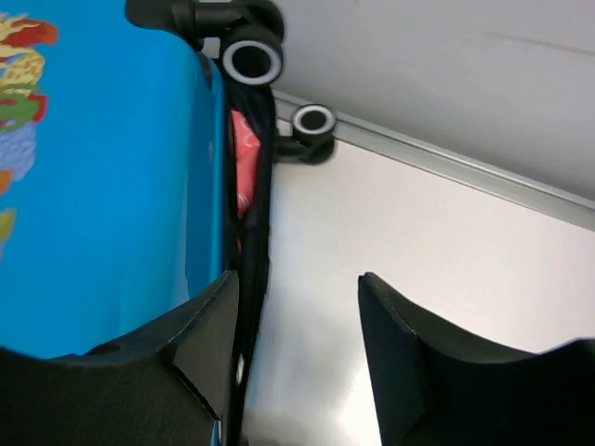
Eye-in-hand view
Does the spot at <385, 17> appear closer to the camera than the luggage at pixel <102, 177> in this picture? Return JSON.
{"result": false}
